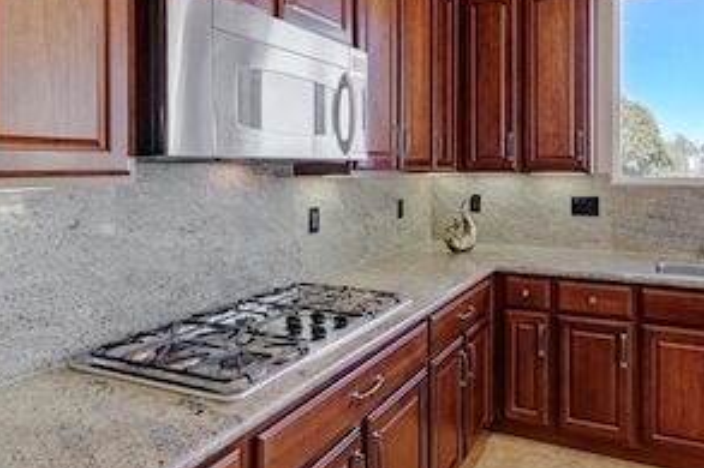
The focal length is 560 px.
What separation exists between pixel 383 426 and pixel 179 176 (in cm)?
102

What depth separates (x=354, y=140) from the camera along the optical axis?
6.64ft

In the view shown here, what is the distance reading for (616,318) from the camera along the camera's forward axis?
257 centimetres

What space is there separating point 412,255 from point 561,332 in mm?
945

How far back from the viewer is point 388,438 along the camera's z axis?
1.87 meters

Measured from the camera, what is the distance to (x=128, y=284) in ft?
5.79

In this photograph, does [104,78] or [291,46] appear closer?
[104,78]

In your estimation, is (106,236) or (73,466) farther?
(106,236)

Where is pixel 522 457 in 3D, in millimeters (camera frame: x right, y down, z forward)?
(865, 1074, 2793)

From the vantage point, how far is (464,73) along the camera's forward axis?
10.2 feet

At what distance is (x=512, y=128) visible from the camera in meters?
3.02

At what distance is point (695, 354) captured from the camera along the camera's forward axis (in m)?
2.40

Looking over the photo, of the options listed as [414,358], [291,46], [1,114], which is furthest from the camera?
[414,358]

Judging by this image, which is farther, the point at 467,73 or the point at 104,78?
the point at 467,73

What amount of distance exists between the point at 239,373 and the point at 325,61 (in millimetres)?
999

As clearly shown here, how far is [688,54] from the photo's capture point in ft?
9.31

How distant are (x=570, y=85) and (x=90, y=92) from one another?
2.40m

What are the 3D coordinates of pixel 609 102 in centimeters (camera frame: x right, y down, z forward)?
(152, -78, 304)

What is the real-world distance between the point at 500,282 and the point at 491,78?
3.77 feet

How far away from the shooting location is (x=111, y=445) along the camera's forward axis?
1.17 m

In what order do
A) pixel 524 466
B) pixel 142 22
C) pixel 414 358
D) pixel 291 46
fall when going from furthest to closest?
pixel 524 466, pixel 414 358, pixel 291 46, pixel 142 22

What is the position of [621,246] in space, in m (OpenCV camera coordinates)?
(1.57, 0.06, 3.07)

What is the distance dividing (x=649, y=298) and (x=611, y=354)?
1.09 ft
